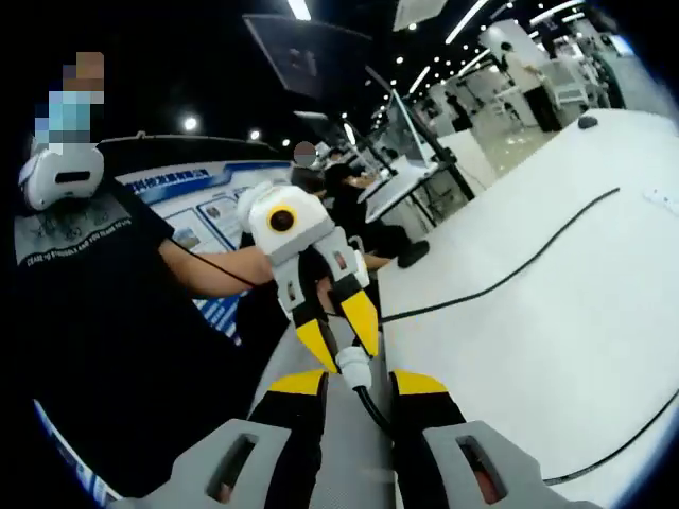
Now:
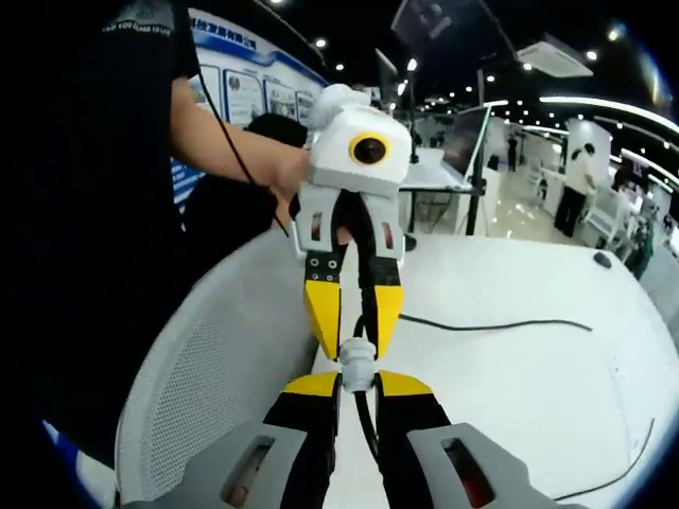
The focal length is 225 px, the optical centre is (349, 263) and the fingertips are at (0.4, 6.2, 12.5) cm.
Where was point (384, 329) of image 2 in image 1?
[362, 330]
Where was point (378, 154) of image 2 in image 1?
[288, 218]
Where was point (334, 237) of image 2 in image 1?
[312, 288]
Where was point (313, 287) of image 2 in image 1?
[301, 332]
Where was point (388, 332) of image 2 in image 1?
[368, 330]
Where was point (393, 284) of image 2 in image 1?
[354, 293]
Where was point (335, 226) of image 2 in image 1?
[310, 281]
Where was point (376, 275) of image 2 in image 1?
[340, 295]
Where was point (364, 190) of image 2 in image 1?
[310, 242]
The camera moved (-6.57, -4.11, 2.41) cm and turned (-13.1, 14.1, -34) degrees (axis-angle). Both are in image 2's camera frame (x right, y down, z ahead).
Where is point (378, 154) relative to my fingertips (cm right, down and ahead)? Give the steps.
Same point in image 1: (288, 218)
Lens distortion: small
Without the rotation = (288, 218) rotated by (13.1, -14.1, 34) degrees = (278, 106)
Parallax in x = 278 - 378 = -100 px
Pixels from centre = 278 - 349 = -71 px
Depth = (focal length × move right - pixels from centre × move ahead) / parallax = (225 × (-6.57) - (-71) × 2.41) / (-100) = (-1478.25 - (-171.11)) / (-100) = -1307.14 / (-100) = 13.1 cm
Right of the camera ≈ 1.9 cm
Down from the camera ≈ -7.0 cm
Offset = (right, down, depth) - fingertips = (1.9, -7.0, 13.1) - (0.4, 6.2, 12.5) = (1.5, -13.2, 0.6) cm
Would the fingertips close on that exact spot? no
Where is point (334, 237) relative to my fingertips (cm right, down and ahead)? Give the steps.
Same point in image 1: (312, 288)
Lens distortion: small
Without the rotation = (312, 288) rotated by (13.1, -14.1, 34) degrees = (261, 195)
Parallax in x = 261 - 334 = -73 px
Pixels from centre = 261 - 349 = -88 px
Depth = (focal length × move right - pixels from centre × move ahead) / parallax = (225 × (-6.57) - (-88) × 2.41) / (-73) = (-1478.25 - (-212.08)) / (-73) = -1266.17 / (-73) = 17.3 cm
Right of the camera = (x - centre x) × depth / focal length = (334 - 349) × 17.3 / 225 = -1.2 cm
Down from the camera = (y - centre y) × depth / focal length = (237 - 263) × 17.3 / 225 = -2.0 cm
Offset = (right, down, depth) - fingertips = (-1.2, -2.0, 17.3) - (0.4, 6.2, 12.5) = (-1.6, -8.2, 4.8) cm
Would the fingertips close on that exact spot? no
